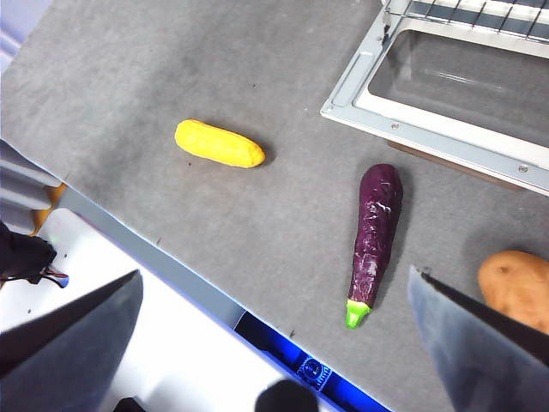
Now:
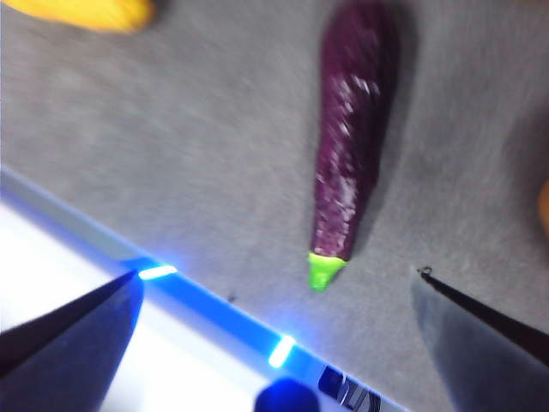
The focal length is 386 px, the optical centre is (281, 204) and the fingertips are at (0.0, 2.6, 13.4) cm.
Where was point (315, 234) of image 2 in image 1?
[352, 287]
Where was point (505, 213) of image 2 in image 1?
[464, 288]
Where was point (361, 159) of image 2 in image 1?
[381, 245]
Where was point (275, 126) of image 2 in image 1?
[330, 227]
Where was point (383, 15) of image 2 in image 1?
[394, 173]
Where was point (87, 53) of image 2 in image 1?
[220, 177]
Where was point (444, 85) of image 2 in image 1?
[428, 213]
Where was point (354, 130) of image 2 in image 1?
[377, 229]
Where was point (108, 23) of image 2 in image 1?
[241, 163]
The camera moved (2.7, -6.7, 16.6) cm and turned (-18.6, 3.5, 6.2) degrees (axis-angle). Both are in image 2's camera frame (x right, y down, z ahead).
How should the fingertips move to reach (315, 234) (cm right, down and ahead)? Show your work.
In image 1: (352, 287)
Lens distortion: small
Without the rotation = (352, 287) rotated by (18.6, -3.5, -6.2) degrees = (329, 154)
Disparity in y = 154 - 234 = -80 px
Pixels from centre = 154 - 204 = -50 px
Depth = (focal length * move down - pixels from centre * move ahead) / disparity = (386 * (-6.7) - (-50) * 16.6) / (-80) = (-2586.2 - (-830)) / (-80) = -1756.2 / (-80) = 22.0 cm
Right of the camera = (x - centre x) * depth / focal length = (315 - 281) * 22.0 / 386 = 1.9 cm
Down from the camera = (y - centre y) * depth / focal length = (234 - 204) * 22.0 / 386 = 1.7 cm
Offset = (right, down, depth) - fingertips = (1.9, 1.7, 22.0) - (0.0, 2.6, 13.4) = (1.9, -0.9, 8.6) cm
If I closed now, would that point be between the fingertips? no
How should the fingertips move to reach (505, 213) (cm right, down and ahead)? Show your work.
In image 1: (464, 288)
Lens distortion: small
Without the rotation = (464, 288) rotated by (18.6, -3.5, -6.2) degrees = (435, 143)
Disparity in x = 435 - 505 = -70 px
Pixels from centre = 435 - 281 = 154 px
Depth = (focal length * move right - pixels from centre * move ahead) / disparity = (386 * 2.7 - 154 * 16.6) / (-70) = (1042.2 - 2556.4) / (-70) = -1514.2 / (-70) = 21.6 cm
Right of the camera = (x - centre x) * depth / focal length = (505 - 281) * 21.6 / 386 = 12.5 cm
Down from the camera = (y - centre y) * depth / focal length = (213 - 204) * 21.6 / 386 = 0.5 cm
Offset = (right, down, depth) - fingertips = (12.5, 0.5, 21.6) - (0.0, 2.6, 13.4) = (12.5, -2.1, 8.2) cm
If I closed now, would that point be between the fingertips? no
